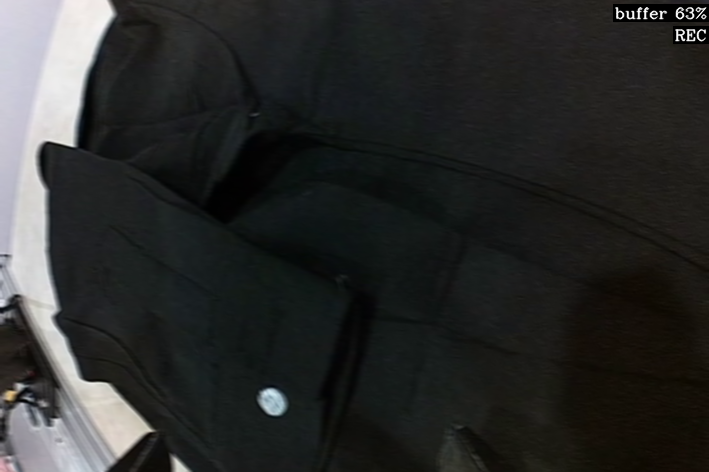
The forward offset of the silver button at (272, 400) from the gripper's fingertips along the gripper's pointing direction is 59mm.
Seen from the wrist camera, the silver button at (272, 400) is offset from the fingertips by 13mm to the left.
